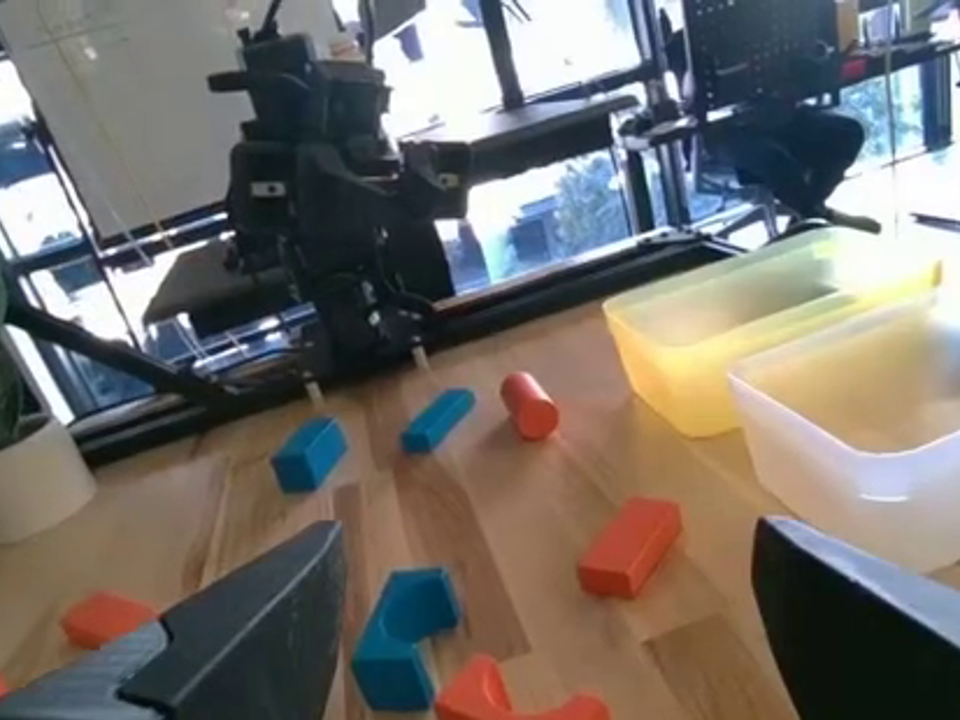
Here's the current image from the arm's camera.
- Which way in the frame, right or left, does the red-orange bar near (619,565) need to be nudged to align with the gripper?
= left
- Would the blue block near (417,612) need to move right or left in this photo to end up aligned with the gripper?
= right
- Toward the blue block near (417,612) in the image: is the red cylinder near (531,405) moved up or down?
= down
- Tell me whether the red-orange bar near (619,565) has to head closer to the camera or farther from the camera to reach the red cylinder near (531,405).
= farther
- To land on the red cylinder near (531,405), should the red-orange bar near (619,565) move up or down on screen?
= up
